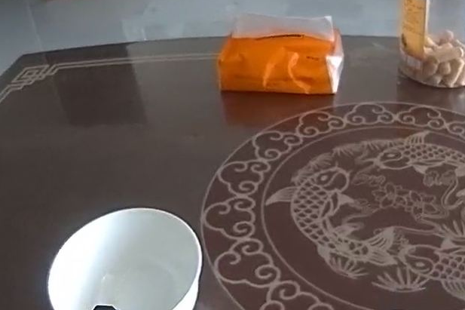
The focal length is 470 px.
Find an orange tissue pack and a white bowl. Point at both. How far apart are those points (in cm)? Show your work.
Orange tissue pack: pixel (266, 53), depth ~ 53.3 cm
White bowl: pixel (136, 261), depth ~ 35.1 cm
Offset in the image plane ~ 24.3 cm
Depth offset = 53.3 - 35.1 = 18.2 cm
Distance = sqrt(offset in the image plane**2 + depth offset**2) = sqrt(24.3**2 + 18.2**2) = 30.4 cm
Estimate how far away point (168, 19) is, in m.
2.184
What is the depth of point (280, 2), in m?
2.152
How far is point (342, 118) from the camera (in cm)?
50.5
